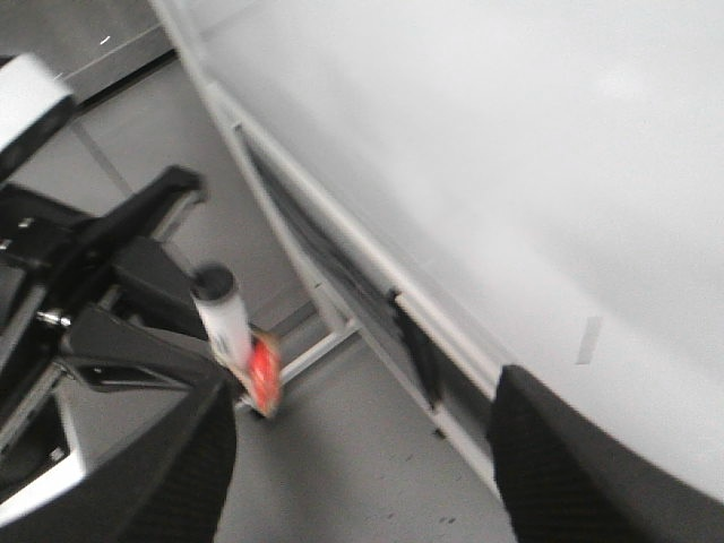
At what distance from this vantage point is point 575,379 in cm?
29.9

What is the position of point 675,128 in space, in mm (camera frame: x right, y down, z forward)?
(85, -36, 154)

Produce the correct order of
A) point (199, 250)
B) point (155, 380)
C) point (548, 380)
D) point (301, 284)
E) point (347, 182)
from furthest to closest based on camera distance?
point (301, 284) → point (199, 250) → point (347, 182) → point (548, 380) → point (155, 380)

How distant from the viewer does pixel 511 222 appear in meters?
0.26

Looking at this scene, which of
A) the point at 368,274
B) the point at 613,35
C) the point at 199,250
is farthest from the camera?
the point at 199,250

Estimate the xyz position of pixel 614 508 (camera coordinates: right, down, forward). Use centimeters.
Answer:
(2.9, 2.9, 6.6)

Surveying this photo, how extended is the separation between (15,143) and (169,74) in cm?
71.0

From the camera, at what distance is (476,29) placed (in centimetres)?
19.9

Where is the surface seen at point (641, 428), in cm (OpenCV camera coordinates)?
(13.3, 8.1, 26.9)

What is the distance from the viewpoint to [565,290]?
0.25 metres

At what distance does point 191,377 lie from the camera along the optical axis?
22.1cm

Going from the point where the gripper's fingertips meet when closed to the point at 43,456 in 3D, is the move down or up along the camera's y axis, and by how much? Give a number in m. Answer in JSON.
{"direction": "down", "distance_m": 0.144}

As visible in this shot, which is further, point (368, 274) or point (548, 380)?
point (368, 274)

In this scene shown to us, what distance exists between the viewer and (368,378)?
4.377ft

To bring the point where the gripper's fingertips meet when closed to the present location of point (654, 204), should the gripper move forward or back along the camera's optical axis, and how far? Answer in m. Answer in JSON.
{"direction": "forward", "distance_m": 0.059}

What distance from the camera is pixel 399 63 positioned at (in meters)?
0.26

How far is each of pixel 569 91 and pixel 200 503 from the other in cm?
15.8

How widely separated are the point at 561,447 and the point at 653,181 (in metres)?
0.12

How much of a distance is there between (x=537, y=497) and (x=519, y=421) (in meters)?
0.01

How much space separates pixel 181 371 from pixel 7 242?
82mm

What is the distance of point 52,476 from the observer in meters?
0.49

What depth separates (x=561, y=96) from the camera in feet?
0.60

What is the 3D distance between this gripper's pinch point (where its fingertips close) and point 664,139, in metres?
0.12

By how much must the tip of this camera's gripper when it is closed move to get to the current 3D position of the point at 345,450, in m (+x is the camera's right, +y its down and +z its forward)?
(-0.048, 0.395, 1.124)

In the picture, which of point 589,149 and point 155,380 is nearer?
point 589,149

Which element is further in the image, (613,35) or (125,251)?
(125,251)

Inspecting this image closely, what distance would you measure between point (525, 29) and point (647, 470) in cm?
14.7
